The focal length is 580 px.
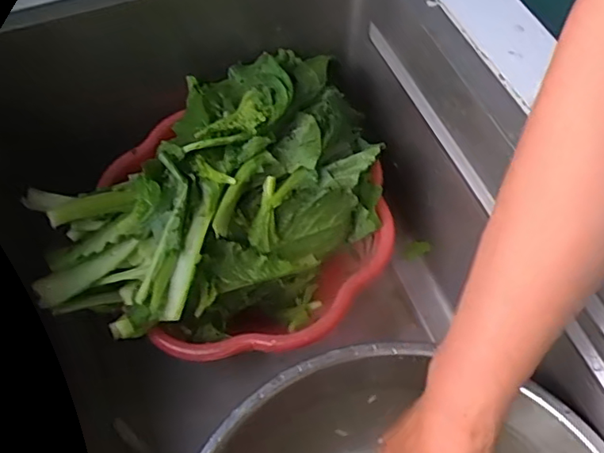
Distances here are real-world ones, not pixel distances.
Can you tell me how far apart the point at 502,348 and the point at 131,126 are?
1.514ft

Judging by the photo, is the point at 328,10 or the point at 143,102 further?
the point at 143,102

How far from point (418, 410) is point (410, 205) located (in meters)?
0.248

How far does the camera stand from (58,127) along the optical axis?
1.916ft

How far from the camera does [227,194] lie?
0.418 meters

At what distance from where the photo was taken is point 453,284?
504 mm

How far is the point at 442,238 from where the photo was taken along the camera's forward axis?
0.509 meters

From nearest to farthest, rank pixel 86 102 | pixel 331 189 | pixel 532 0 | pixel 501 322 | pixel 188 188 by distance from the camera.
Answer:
pixel 501 322, pixel 188 188, pixel 331 189, pixel 86 102, pixel 532 0

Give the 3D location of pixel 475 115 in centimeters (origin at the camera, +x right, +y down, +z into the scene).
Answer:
(11.8, -7.5, 39.3)

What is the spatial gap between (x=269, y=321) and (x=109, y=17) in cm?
28.5

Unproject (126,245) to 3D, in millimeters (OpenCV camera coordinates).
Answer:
(-130, 14, 431)

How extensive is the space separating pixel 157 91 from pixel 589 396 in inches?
17.76

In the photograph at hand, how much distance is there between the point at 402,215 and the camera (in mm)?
558

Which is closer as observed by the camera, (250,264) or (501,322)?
(501,322)

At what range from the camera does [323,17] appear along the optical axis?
1.675 feet

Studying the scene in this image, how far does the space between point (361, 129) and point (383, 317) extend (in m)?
0.169

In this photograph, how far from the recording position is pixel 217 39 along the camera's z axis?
1.700 feet

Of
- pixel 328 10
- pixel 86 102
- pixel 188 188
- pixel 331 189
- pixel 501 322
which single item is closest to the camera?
pixel 501 322

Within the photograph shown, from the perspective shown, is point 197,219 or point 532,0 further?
point 532,0

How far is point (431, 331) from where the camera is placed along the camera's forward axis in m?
0.523

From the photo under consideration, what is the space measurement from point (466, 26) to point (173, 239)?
26.5cm

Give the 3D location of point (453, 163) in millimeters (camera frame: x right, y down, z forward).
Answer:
(118, -49, 450)

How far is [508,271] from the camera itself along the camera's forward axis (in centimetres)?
27.5
